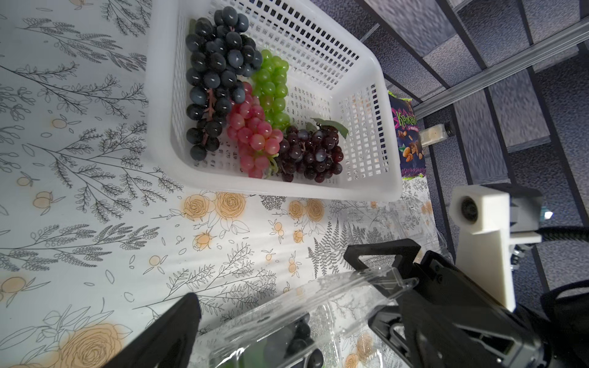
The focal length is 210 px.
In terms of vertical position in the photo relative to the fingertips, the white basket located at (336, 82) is further up.
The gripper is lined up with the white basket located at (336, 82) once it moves 8 centimetres right and 7 centimetres up.
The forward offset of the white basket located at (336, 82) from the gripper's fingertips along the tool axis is 40 centimetres.
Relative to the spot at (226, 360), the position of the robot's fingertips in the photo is higher.
